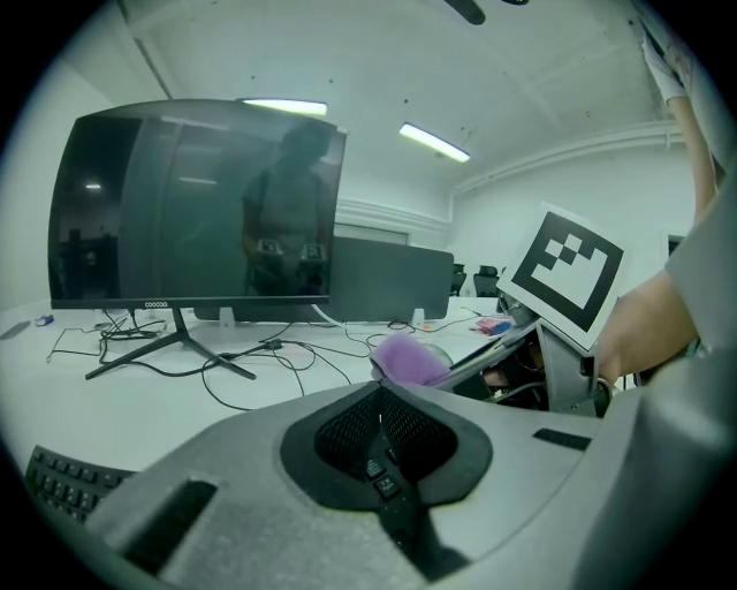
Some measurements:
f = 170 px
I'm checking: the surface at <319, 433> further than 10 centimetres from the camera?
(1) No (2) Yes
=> (1) No
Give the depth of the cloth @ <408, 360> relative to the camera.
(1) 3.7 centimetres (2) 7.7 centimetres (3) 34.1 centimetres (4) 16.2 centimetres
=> (4) 16.2 centimetres
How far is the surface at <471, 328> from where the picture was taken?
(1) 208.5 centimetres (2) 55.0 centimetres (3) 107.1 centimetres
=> (2) 55.0 centimetres
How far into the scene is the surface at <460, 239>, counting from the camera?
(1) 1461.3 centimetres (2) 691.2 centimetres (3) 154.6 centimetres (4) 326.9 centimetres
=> (4) 326.9 centimetres
